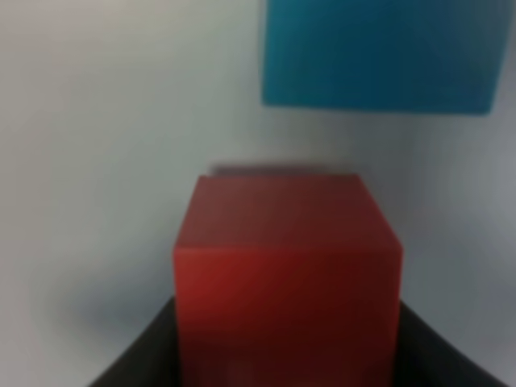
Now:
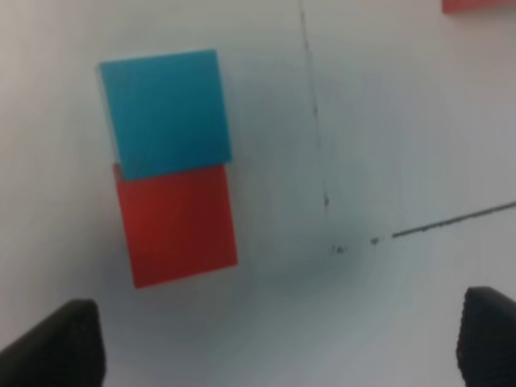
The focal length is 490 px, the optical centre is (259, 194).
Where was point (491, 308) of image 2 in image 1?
on the gripper
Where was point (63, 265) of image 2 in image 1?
[149, 188]
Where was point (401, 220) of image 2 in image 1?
out of view
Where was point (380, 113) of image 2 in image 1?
out of view
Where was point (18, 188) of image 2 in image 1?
[93, 46]
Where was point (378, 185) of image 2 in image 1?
out of view
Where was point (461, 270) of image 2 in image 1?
out of view
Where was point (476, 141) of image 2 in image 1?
out of view
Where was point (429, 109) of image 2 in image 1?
out of view
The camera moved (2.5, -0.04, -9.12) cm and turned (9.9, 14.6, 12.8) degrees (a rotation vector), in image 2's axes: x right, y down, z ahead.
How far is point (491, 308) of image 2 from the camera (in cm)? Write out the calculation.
In image 1: it moves with the camera, so can't triangulate
Depth ≈ 10.4 cm
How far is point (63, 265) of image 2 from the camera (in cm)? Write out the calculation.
In image 1: (149, 188)
Lens distortion: small
With the camera's turn undone = (149, 188) rotated by (-9.9, -14.6, -12.8) degrees = (16, 319)
Parallax in y = 319 - 265 = 54 px
Pixels from centre = 319 - 194 = 125 px
Depth = (focal length · move down - pixels from centre · move ahead) / parallax = (490 · (-0.04) - 125 · (-9.12)) / 54 = (-19.6 - (-1140)) / 54 = 1120.4 / 54 = 20.7 cm
